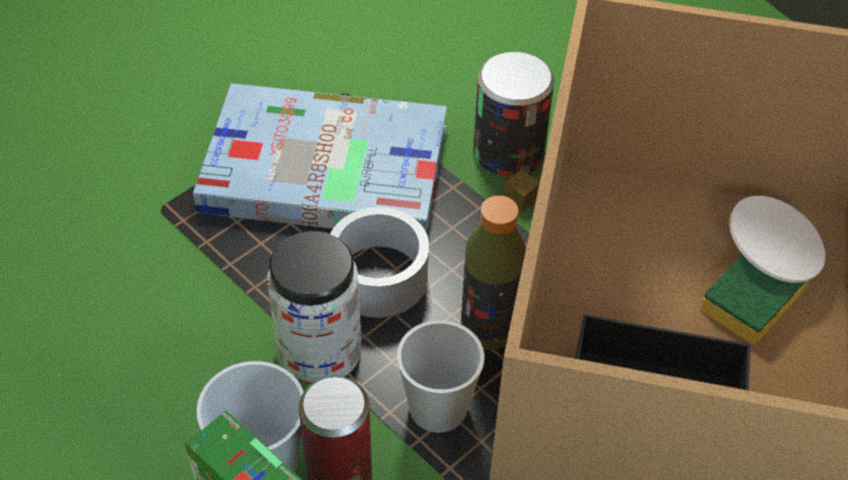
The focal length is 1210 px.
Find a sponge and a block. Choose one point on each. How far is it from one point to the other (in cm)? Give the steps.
Sponge: pixel (749, 299), depth ≈ 109.5 cm
Block: pixel (522, 190), depth ≈ 118.2 cm
Difference in the image plane ≈ 22.4 cm
Depth difference = 118.2 - 109.5 = 8.7 cm
Straight-line distance = sqrt(difference in the image plane^2 + depth difference^2) = sqrt(22.4^2 + 8.7^2) = 24.0 cm
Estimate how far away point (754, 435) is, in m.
0.830
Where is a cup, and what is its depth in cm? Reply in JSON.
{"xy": [257, 405], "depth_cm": 100.3}
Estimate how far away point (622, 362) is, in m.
1.077
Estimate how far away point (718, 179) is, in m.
1.201
